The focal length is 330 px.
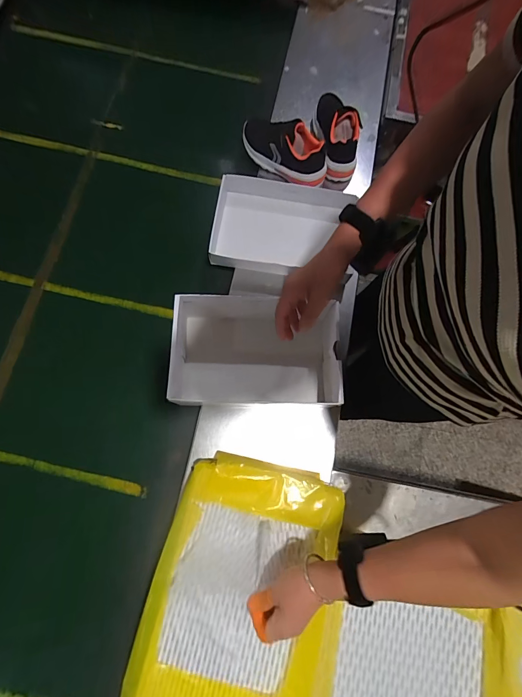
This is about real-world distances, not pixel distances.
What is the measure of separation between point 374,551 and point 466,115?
51.3cm

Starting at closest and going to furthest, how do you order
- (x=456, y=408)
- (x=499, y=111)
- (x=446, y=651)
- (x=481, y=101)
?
(x=499, y=111), (x=481, y=101), (x=456, y=408), (x=446, y=651)

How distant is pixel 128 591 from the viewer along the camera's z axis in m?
0.602

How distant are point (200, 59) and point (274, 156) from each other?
25.75 inches

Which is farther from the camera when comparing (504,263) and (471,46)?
(471,46)

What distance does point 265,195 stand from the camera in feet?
2.461

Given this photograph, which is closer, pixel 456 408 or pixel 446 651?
pixel 456 408

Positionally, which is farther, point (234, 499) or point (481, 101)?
point (234, 499)

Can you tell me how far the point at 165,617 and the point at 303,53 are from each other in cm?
126.2

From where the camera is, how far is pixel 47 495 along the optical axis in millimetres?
690

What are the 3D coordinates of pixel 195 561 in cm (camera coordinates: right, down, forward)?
(-10.3, 33.9, 52.5)

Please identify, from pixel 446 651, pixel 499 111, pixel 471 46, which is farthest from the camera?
pixel 471 46

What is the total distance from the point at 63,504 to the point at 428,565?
27.65 inches

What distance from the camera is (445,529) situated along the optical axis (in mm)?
374

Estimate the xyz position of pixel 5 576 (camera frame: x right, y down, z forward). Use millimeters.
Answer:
(-476, 425, 615)

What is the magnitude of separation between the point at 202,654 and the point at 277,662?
0.115 m

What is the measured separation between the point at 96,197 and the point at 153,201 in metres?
0.134

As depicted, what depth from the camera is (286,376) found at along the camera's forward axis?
2.190 ft

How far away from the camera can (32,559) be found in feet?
2.121

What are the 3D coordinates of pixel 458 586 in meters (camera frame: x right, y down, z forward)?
(0.195, 0.235, 0.326)

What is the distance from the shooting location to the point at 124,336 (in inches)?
29.72

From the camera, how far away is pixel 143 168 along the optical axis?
31.57 inches

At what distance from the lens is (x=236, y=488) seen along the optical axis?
0.543 m
